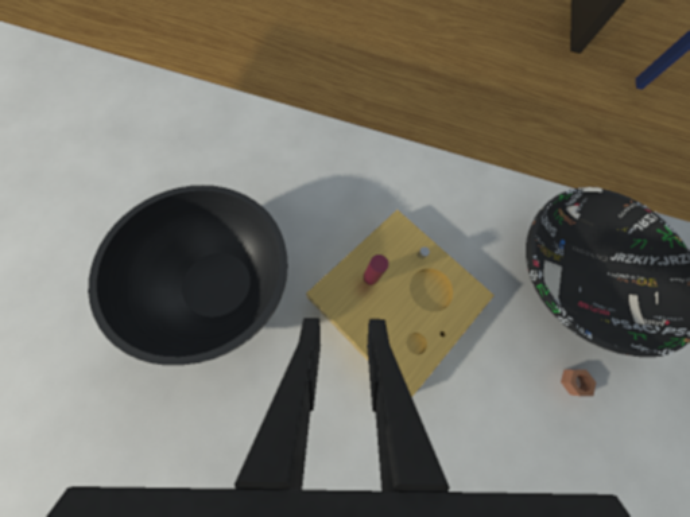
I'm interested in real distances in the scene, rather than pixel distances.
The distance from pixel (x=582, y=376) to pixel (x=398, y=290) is 0.164 m.
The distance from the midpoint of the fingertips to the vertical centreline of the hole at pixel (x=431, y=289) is 0.091 m.
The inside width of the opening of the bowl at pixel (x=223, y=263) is 0.114 m.
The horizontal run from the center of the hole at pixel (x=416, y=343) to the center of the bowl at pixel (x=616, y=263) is 0.172 m.
